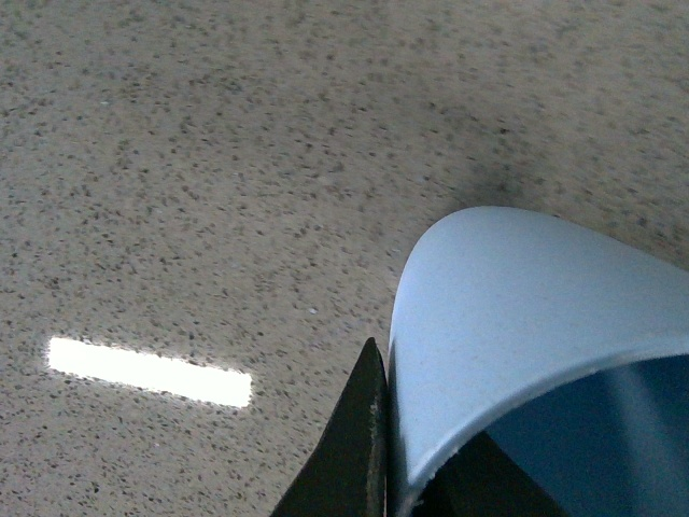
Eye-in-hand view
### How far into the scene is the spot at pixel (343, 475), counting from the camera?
approx. 6.1 centimeters

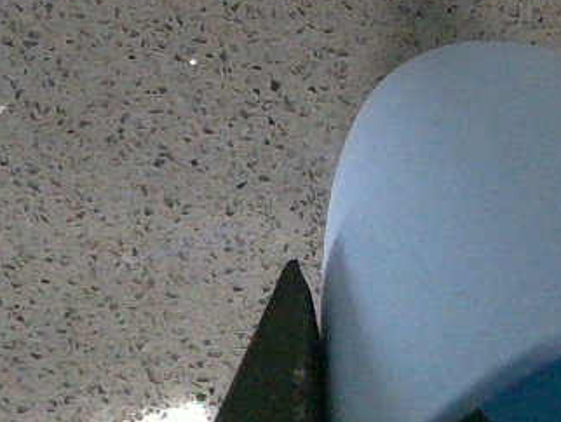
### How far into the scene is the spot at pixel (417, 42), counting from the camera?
approx. 17.2 centimeters

